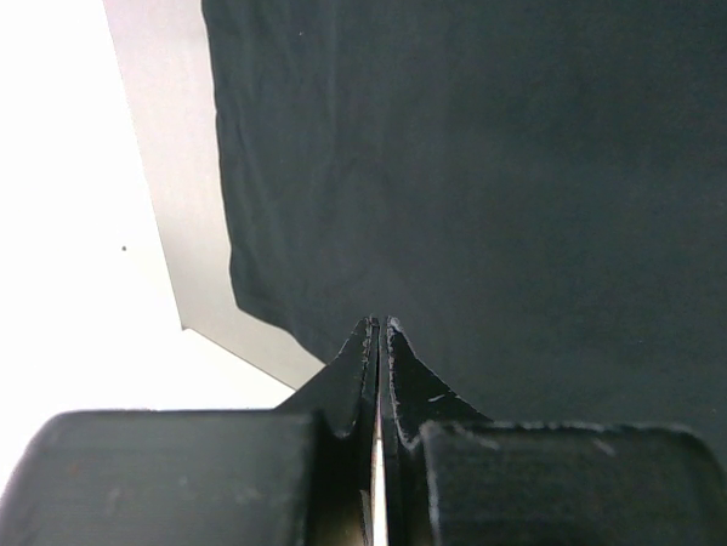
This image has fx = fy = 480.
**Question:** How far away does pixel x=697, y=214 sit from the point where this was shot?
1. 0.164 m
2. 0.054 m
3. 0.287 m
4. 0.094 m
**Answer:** 1

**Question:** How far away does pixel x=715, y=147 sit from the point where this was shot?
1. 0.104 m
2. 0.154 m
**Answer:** 2

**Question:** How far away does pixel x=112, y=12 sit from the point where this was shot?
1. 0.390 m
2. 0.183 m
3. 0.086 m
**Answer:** 1

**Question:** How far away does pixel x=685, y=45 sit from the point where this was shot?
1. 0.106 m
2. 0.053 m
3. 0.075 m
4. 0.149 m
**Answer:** 4

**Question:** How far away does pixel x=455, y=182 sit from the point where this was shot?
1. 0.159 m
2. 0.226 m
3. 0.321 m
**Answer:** 2

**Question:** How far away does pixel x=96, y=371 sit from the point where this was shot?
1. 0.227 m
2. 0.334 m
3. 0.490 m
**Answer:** 3

